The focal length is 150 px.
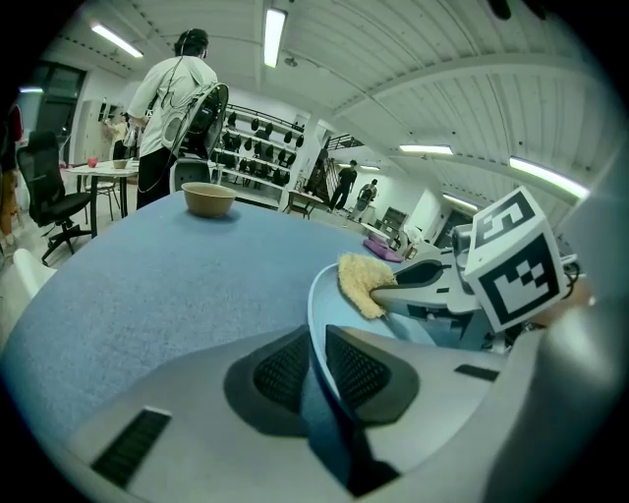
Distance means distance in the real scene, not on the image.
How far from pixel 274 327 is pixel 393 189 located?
5.22m

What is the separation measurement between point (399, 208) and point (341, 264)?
4.84 meters

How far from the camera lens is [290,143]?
275.8cm

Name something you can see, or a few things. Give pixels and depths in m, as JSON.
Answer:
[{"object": "sponge", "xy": [361, 281], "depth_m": 0.186}]

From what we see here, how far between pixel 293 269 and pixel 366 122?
4037 millimetres

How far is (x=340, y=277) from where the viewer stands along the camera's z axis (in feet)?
0.61

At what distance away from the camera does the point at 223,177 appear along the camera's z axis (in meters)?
2.85

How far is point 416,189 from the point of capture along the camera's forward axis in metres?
3.68

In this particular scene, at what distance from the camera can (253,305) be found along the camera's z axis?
0.14 meters

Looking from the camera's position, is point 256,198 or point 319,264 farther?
point 256,198

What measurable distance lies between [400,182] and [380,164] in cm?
96.7

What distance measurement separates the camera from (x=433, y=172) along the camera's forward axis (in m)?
3.09

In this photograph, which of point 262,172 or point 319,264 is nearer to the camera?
point 319,264

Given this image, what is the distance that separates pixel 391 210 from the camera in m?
4.18

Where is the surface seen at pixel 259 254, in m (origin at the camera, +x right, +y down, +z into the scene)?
(-0.081, 0.005, 0.215)

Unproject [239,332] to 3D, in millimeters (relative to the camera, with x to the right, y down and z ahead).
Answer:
(-60, 66, 105)

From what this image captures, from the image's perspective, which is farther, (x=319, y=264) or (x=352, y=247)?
(x=352, y=247)

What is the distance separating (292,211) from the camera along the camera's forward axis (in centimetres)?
299.7
